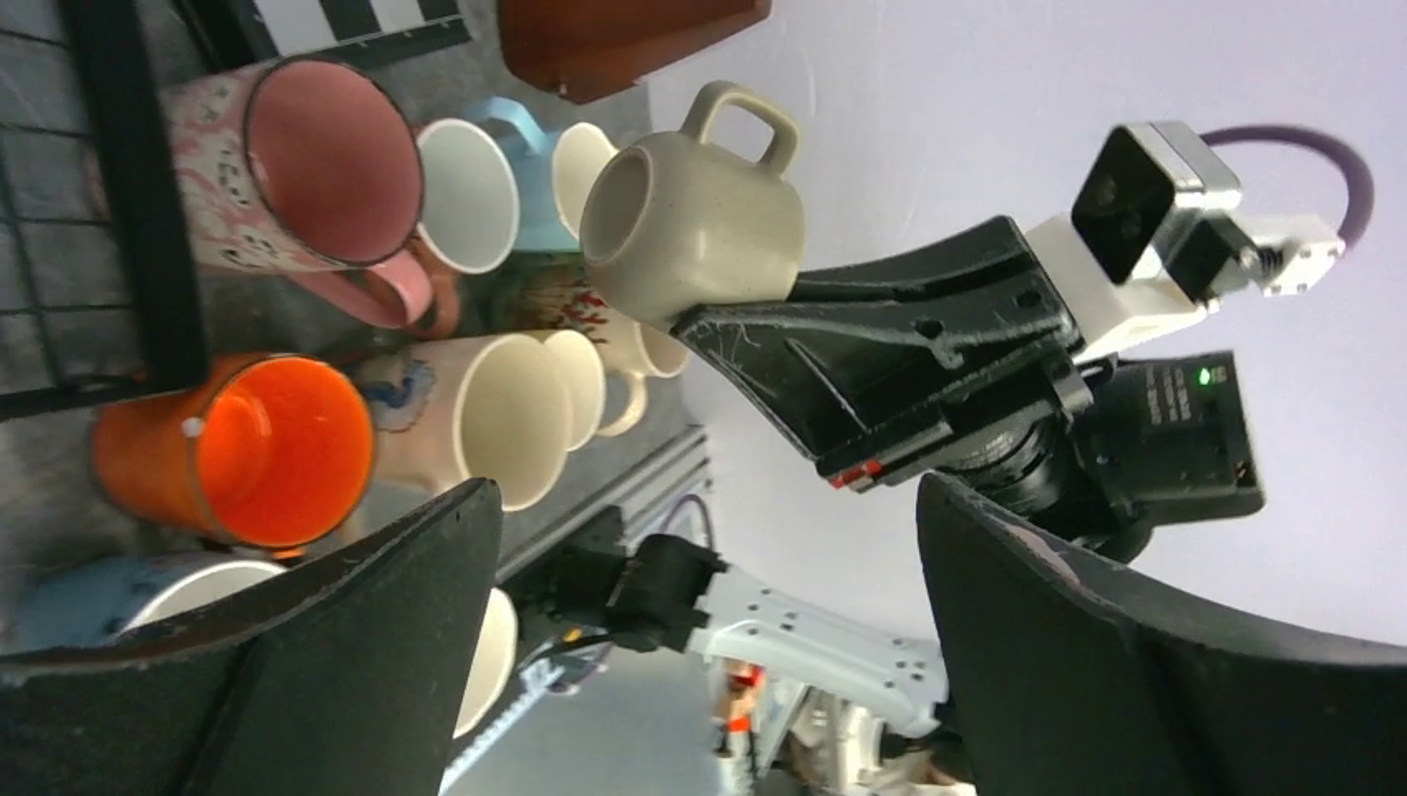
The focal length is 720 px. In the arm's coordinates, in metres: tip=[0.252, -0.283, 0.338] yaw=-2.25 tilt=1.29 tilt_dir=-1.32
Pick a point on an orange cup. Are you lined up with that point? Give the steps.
Orange cup: at (236, 460)
Where the gripper would land, going straight down: left of the picture
Error right in the picture ≈ 0.095 m
Error up in the picture ≈ -0.012 m
Picture right, in the arm's axes = (cos(yaw), sin(yaw)) = (cos(-2.25), sin(-2.25)) = (-0.628, -0.778)
Picture up, in the arm's axes = (-sin(yaw), cos(yaw)) = (0.778, -0.628)
Move = error right × picture right + error up × picture up = 0.095 × (-0.628, -0.778) + (-0.012) × (0.778, -0.628) = (-0.069, -0.066) m
Target = tip + move = (0.252, -0.283) + (-0.069, -0.066) = (0.183, -0.349) m
Length of the move = √((-0.069)² + (-0.066)²) = 0.095 m
Lined up (within 0.02 m)? 0.095 ≥ 0.02, so no
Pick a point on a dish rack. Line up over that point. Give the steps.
Dish rack: at (100, 291)
Where the gripper would land, going straight down: left of the picture
Error right in the picture ≈ 0.031 m
Error up in the picture ≈ 0.067 m
Picture right, in the arm's axes = (cos(yaw), sin(yaw)) = (cos(-2.25), sin(-2.25)) = (-0.628, -0.778)
Picture up, in the arm's axes = (-sin(yaw), cos(yaw)) = (0.778, -0.628)
Move = error right × picture right + error up × picture up = 0.031 × (-0.628, -0.778) + 0.067 × (0.778, -0.628) = (0.033, -0.066) m
Target = tip + move = (0.252, -0.283) + (0.033, -0.066) = (0.285, -0.349) m
Length of the move = √(0.033² + (-0.066)²) = 0.074 m
Lined up to begin with (within 0.02 m)? 0.074 ≥ 0.02, so no
